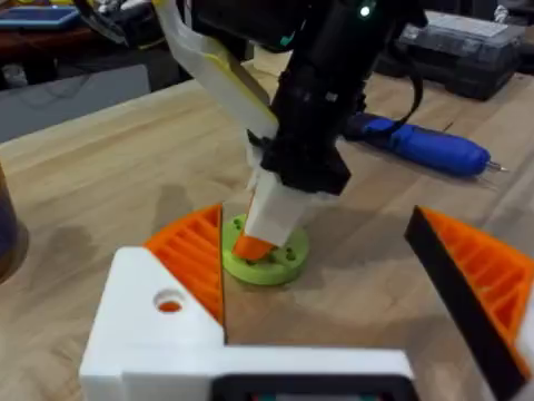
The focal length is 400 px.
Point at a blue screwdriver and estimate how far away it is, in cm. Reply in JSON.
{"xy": [441, 150], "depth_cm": 50.9}
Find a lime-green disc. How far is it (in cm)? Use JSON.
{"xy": [273, 271], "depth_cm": 36.7}
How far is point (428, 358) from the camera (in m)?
0.32
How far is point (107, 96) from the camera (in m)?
1.60
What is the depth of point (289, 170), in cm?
28.4
